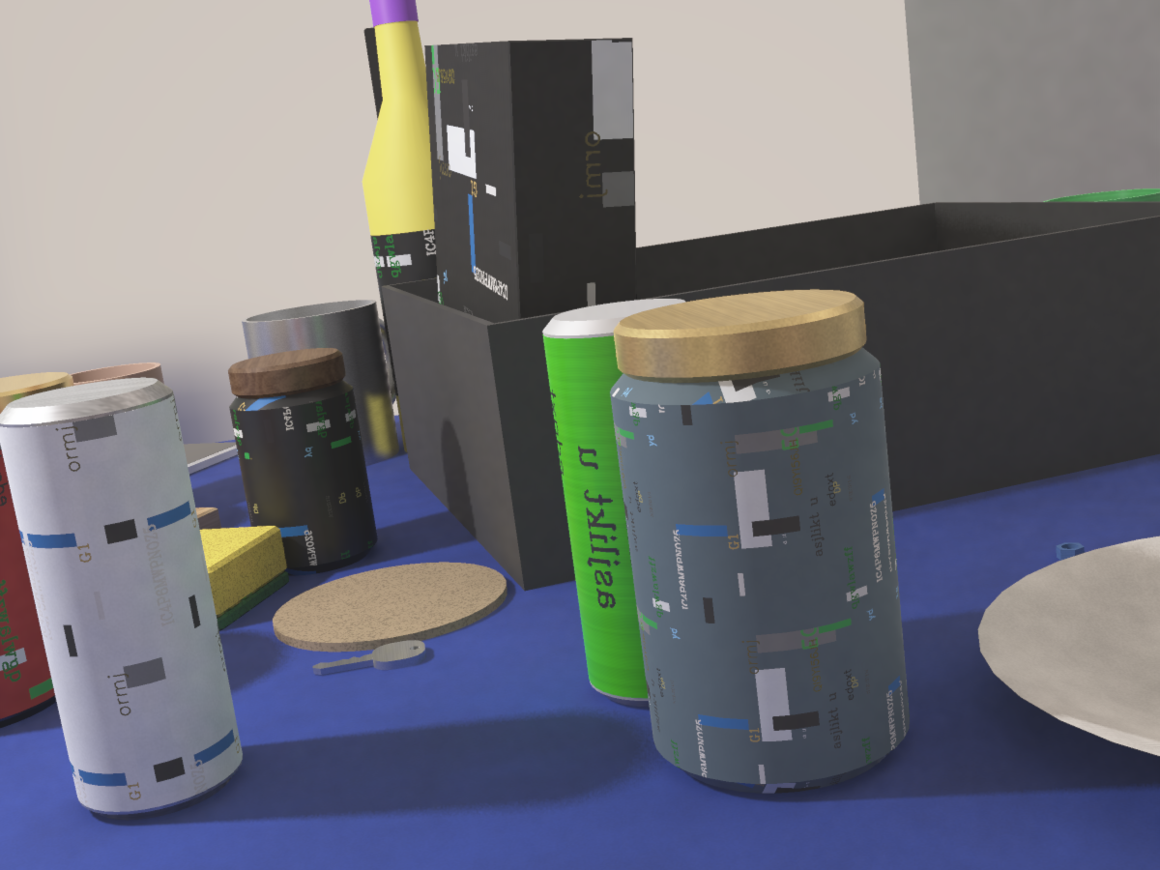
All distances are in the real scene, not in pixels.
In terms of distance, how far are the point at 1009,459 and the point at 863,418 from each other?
0.32m

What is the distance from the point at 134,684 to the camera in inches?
16.57

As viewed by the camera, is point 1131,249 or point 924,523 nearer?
point 924,523

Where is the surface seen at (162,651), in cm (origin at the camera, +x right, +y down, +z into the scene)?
(-12.9, 6.7, 42.4)

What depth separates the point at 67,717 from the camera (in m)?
0.43

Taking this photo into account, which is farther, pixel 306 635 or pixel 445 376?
pixel 445 376

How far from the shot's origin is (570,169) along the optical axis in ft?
2.13

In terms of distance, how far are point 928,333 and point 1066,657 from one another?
245 mm

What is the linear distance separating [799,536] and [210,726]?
0.20 metres

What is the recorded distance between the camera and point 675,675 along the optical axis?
0.40 metres

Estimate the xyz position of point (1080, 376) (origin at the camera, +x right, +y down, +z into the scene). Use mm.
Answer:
(247, -29, 678)

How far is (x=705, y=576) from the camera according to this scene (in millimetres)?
382

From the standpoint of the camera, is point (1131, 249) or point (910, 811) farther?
point (1131, 249)

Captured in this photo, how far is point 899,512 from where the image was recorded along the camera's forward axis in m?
0.66

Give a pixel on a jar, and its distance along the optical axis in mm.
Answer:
(762, 537), 374 mm

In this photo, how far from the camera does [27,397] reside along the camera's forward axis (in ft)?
1.42

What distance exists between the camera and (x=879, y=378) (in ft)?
1.28

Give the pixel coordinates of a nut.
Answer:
[1068,550]

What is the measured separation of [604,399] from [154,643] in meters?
0.16
